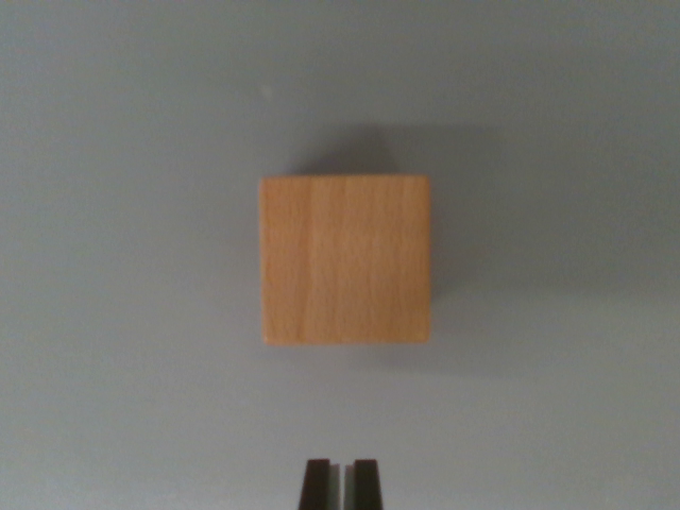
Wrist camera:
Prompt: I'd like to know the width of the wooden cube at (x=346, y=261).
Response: 0.043 m.

